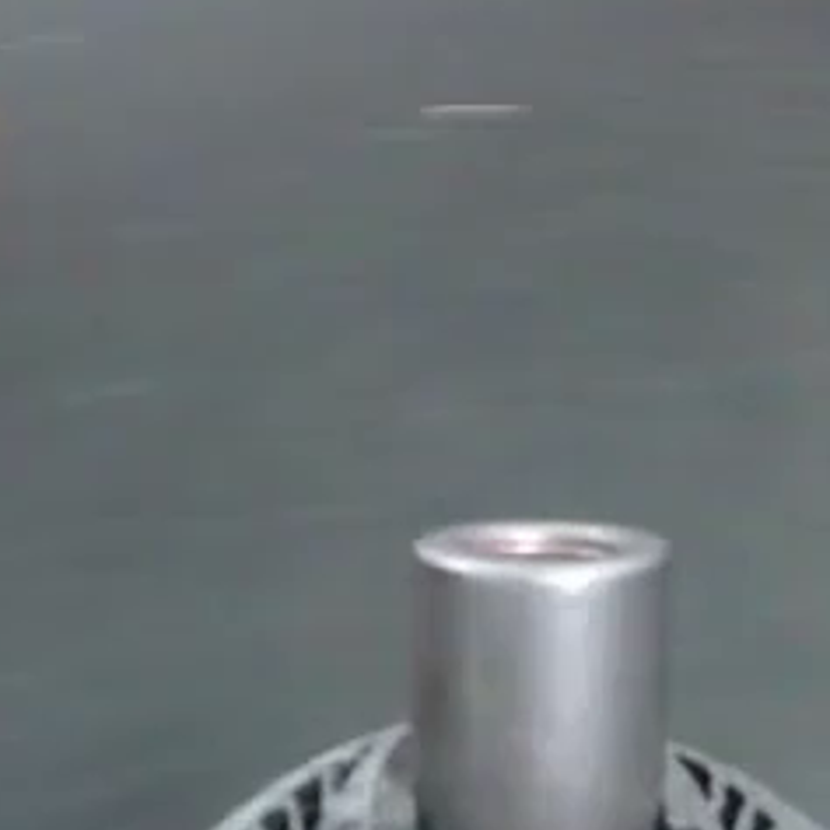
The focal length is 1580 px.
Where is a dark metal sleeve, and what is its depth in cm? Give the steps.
Location: (537, 768)
Edges: (415, 784), (663, 784)
Size in pixels = 663 − 415 = 248 px
Real size ≈ 2.0 cm
Distance = focal length × real size / size in pixels = 1580 × 2.0 / 248 = 12.7 cm
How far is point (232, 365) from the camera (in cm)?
28.8
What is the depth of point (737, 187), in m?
0.305
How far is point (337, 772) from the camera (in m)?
0.130
